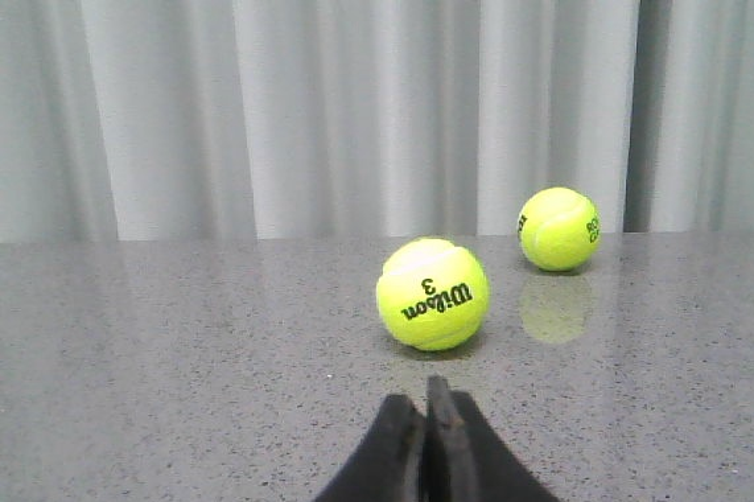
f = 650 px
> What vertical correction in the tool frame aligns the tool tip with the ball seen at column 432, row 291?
down 54mm
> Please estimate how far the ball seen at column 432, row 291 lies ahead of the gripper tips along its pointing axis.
about 237mm
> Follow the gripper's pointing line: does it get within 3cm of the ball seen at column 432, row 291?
no
